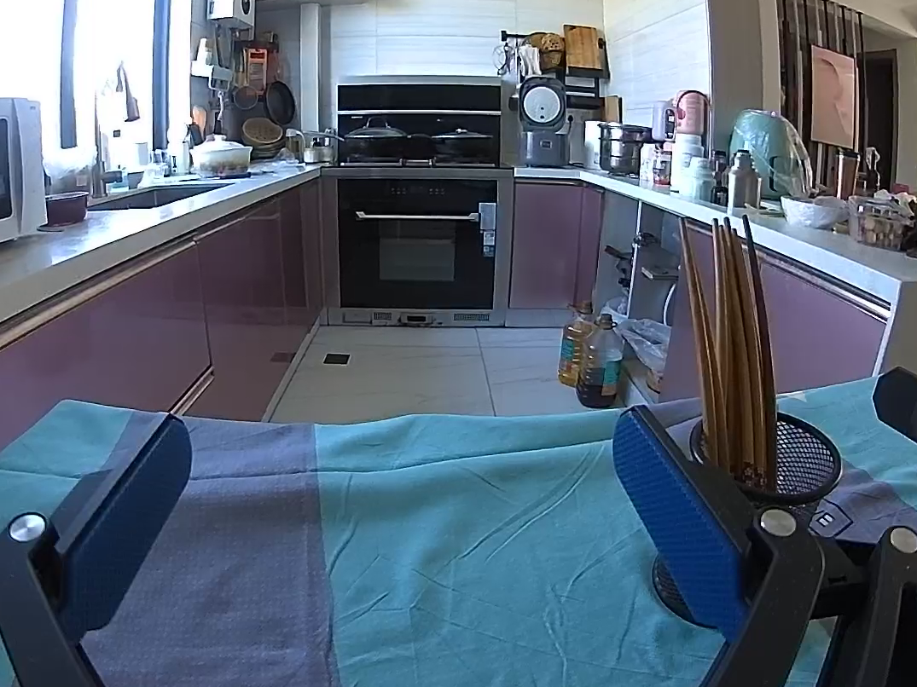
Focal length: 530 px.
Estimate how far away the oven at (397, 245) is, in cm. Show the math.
Physical size ≈ 83.4 cm
Endpoints: (337, 245), (509, 246)
Size in the image = √((509 - 337)² + (246 - 245)²) = 172 px
Distance = focal length × physical size / size in the image = 530 × 83.4 / 172 = 257.0 cm
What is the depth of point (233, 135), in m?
2.614
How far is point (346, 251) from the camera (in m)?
2.554
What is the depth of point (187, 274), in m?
1.161
